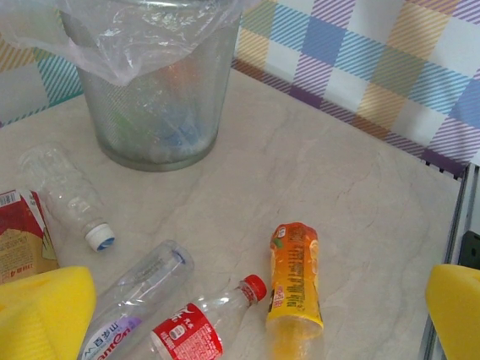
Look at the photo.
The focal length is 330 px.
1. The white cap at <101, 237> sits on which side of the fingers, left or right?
left
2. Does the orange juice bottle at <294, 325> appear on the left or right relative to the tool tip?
right
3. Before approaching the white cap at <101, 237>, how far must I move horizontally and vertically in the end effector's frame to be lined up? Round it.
left by 19 centimetres, down by 20 centimetres
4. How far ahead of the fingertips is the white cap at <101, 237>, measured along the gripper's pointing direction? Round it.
26 centimetres
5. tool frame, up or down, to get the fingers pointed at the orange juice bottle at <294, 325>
down
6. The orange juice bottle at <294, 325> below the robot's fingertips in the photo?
yes
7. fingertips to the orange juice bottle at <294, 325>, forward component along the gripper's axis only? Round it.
17 centimetres
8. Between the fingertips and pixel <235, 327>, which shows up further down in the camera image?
pixel <235, 327>
